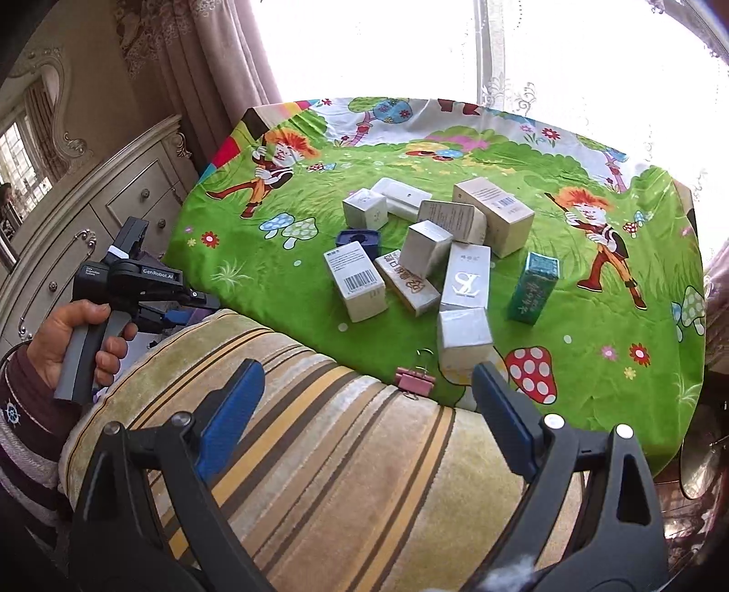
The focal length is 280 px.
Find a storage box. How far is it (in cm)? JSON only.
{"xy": [358, 280], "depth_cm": 25.4}
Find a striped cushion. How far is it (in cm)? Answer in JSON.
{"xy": [350, 484], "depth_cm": 12.2}
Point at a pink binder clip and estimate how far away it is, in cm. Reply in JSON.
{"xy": [411, 381], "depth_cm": 20.9}
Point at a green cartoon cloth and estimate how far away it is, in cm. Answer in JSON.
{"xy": [236, 218], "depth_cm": 42.9}
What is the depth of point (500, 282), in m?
0.28
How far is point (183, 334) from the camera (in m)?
0.22
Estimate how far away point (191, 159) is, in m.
0.68
